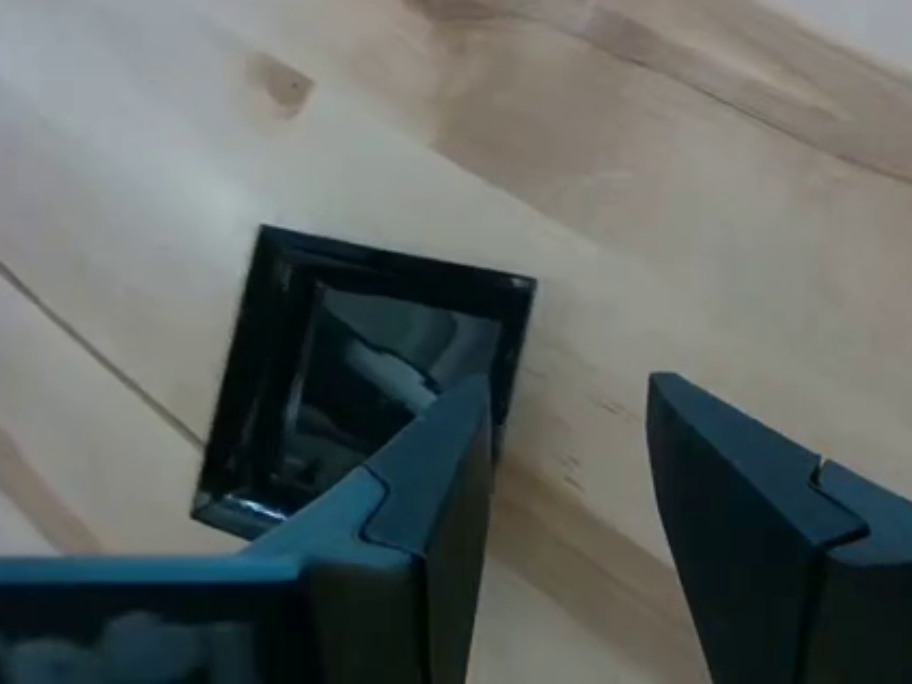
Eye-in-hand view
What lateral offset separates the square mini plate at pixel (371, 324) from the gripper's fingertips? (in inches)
left by 1.6 inches
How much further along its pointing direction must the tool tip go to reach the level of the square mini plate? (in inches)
1.6 inches
